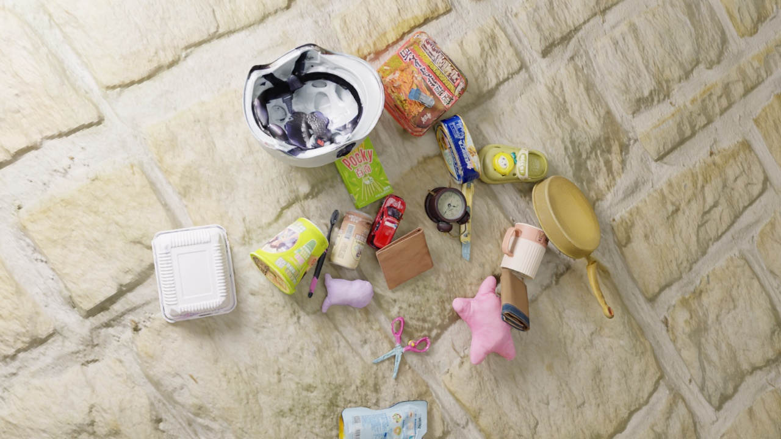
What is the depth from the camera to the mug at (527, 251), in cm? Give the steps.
Edges: (532, 225), (515, 272)
Actual size across the line of sight ≈ 11.2 cm
Apparent size = √((532 − 515)² + (272 − 225)²) = 50 px
Focal length ≈ 560 px
Depth = focal length × actual size ÷ apparent size = 560 × 11.2 ÷ 50 = 125.4 cm
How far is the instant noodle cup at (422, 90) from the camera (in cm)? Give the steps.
Edges: (447, 55), (389, 114)
Actual size across the line of sight ≈ 17.4 cm
Apparent size = √((447 − 389)² + (114 − 55)²) = 83 px
Depth = focal length × actual size ÷ apparent size = 560 × 17.4 ÷ 83 = 117.4 cm
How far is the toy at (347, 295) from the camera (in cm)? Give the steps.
Edges: (326, 293), (373, 293)
Actual size across the line of sight ≈ 9.5 cm
Apparent size = 373 − 326 = 47 px
Depth = focal length × actual size ÷ apparent size = 560 × 9.5 ÷ 47 = 113.2 cm
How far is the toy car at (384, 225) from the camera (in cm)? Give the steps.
Edges: (398, 196), (374, 248)
Actual size across the line of sight ≈ 12.0 cm
Apparent size = √((398 − 374)² + (248 − 196)²) = 57 px
Depth = focal length × actual size ÷ apparent size = 560 × 12.0 ÷ 57 = 117.9 cm
